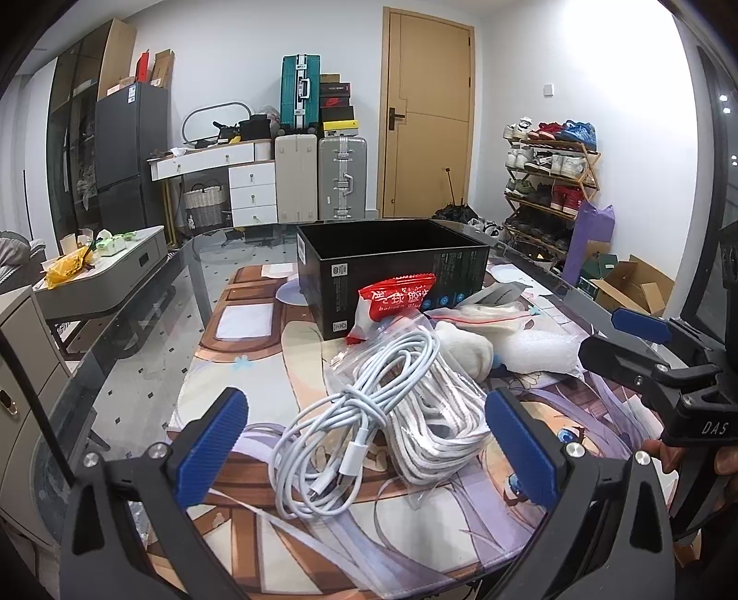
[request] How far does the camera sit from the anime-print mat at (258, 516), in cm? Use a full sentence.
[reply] From the lens, the anime-print mat at (258, 516) is about 10.8 centimeters away.
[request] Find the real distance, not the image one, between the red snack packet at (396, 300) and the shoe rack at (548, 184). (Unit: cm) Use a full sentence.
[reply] Measured point to point, the red snack packet at (396, 300) and the shoe rack at (548, 184) are 188.5 centimeters apart.
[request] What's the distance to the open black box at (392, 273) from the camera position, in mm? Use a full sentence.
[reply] From where the picture was taken, the open black box at (392, 273) is about 233 millimeters away.
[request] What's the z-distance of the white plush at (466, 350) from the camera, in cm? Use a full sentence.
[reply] From the viewpoint of this photo, the white plush at (466, 350) is 18.4 centimeters away.
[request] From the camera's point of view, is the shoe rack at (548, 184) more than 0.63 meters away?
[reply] Yes
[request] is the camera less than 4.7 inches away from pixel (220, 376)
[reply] No
